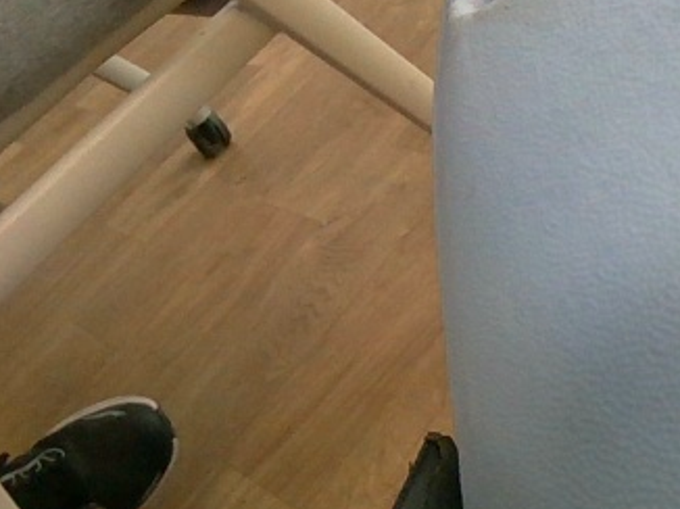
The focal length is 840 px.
[request] From the camera's point of view, is the spot at pixel 630,211 or the spot at pixel 115,17 farther away?
[reply] The spot at pixel 115,17
[request] what is distance of the spot at pixel 303,224 to the camera
Give it in inches.
[reply] About 36.0 in
[request] What is the Euclidean distance between the spot at pixel 174,263 and the spot at pixel 630,211 (inches)?
[reply] About 35.8 in
